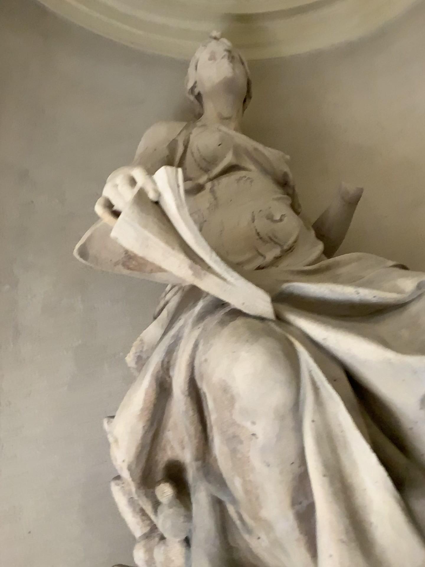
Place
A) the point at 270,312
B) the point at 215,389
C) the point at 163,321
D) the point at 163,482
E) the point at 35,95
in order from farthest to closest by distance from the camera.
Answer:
the point at 35,95
the point at 163,321
the point at 163,482
the point at 270,312
the point at 215,389

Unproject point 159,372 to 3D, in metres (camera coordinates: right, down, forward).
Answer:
(-0.16, 0.26, 1.37)

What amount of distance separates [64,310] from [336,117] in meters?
2.23

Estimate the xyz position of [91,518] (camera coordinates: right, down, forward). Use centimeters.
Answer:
(-49, 95, 190)

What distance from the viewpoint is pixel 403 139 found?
3.01m

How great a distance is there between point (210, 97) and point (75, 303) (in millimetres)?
1276

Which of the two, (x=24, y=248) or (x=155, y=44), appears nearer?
(x=24, y=248)

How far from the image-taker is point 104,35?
3.24 m

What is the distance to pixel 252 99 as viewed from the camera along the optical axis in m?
3.38

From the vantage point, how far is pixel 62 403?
2.03m

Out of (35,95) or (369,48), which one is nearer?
(35,95)

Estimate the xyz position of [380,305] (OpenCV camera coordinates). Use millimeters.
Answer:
(486, 69, 1373)

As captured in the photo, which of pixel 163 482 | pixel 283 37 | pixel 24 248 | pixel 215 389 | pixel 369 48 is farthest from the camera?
pixel 283 37

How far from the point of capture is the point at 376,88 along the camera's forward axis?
3.22 m

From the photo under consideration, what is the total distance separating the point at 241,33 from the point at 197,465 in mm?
3338

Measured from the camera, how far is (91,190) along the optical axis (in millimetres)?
2615

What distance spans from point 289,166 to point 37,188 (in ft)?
5.22

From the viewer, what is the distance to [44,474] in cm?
187

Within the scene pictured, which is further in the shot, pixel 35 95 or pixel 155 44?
pixel 155 44

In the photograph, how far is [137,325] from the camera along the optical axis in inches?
93.5

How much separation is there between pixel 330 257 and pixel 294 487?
3.57ft

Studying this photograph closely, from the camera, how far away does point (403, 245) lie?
2760 mm

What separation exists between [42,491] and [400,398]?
4.60 ft
